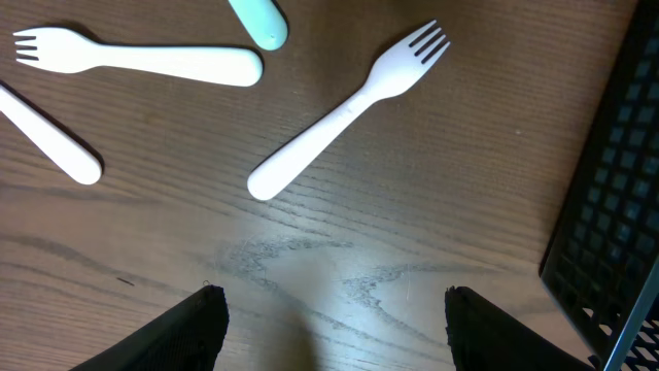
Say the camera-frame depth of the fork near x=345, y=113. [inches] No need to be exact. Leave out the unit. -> 8
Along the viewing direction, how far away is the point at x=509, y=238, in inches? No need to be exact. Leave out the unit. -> 9
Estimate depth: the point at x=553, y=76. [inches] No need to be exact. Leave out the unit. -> 8
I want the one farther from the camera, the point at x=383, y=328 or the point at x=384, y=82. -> point at x=383, y=328
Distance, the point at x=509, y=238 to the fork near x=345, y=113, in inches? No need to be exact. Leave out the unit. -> 6
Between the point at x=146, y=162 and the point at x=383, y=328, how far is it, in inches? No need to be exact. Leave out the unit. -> 8
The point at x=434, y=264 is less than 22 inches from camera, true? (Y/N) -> Y
